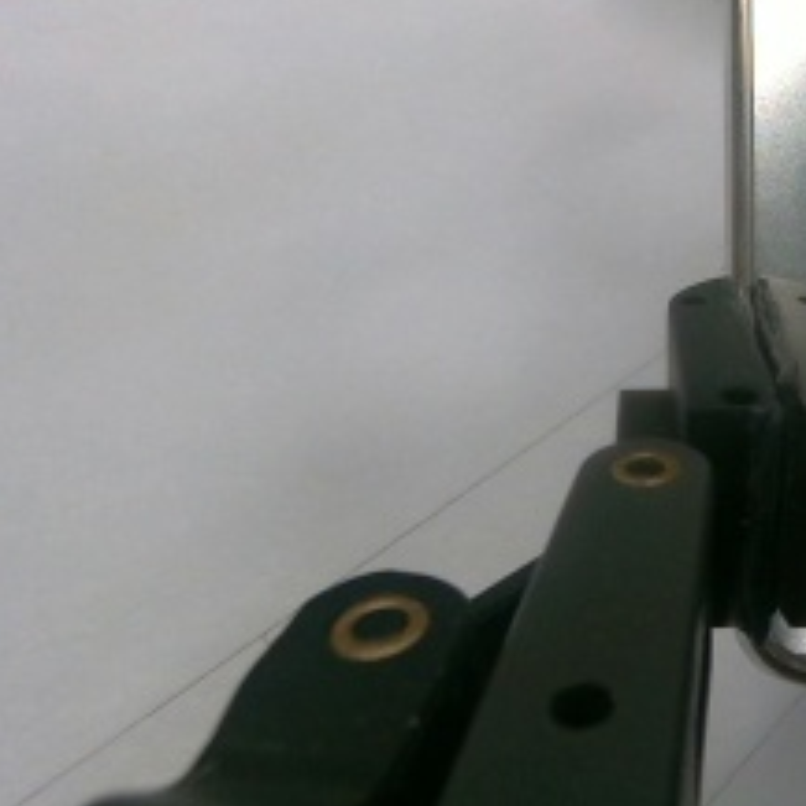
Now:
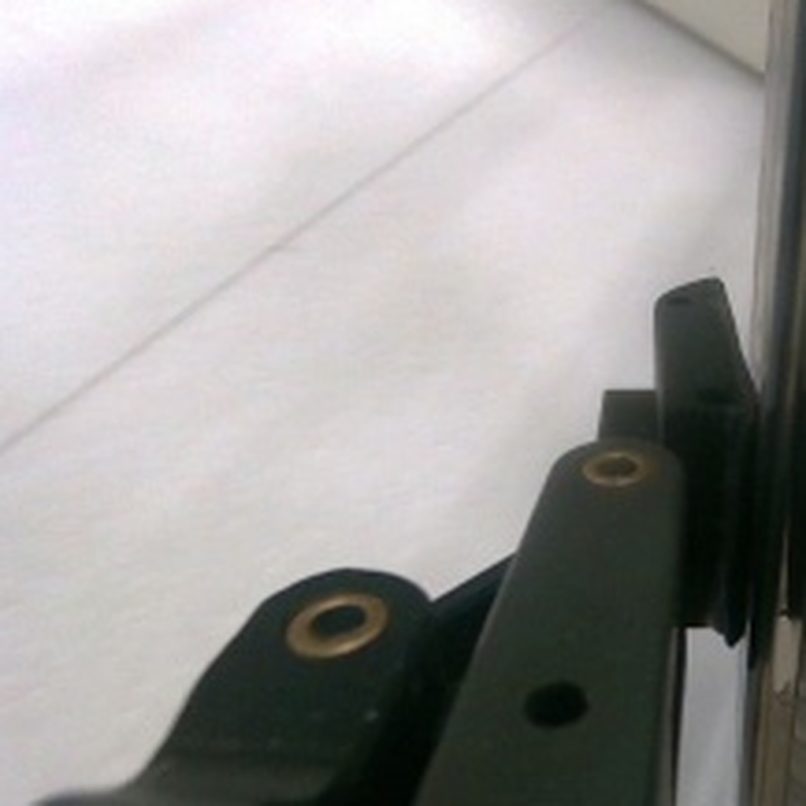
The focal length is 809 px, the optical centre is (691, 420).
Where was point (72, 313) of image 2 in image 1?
[549, 374]
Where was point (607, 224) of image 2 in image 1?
out of view
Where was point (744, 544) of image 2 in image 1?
on the gripper
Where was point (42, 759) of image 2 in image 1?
hidden
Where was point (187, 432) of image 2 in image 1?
hidden
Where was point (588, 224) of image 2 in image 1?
out of view
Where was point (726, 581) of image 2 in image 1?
on the gripper
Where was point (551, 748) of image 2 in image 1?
on the gripper
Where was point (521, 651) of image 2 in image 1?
on the gripper
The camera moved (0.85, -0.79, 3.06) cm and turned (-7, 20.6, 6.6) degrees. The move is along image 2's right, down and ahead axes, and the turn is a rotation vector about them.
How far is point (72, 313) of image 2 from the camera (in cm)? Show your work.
Same point in image 1: (549, 374)
Lens distortion: small
With the camera's turn undone = (549, 374) rotated by (7, -20.6, -6.6) degrees = (197, 297)
Parallax in x = 197 - 72 = 125 px
Pixels from centre = 197 - 691 = -494 px
Depth = (focal length × move right - pixels from centre × move ahead) / parallax = (809 × 0.85 - (-494) × 3.06) / 125 = (687.65 - (-1511.64)) / 125 = 2199.29 / 125 = 17.6 cm
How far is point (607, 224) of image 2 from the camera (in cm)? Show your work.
Same point in image 1: out of view, so can't triangulate
Estimated depth ≈ 23.4 cm
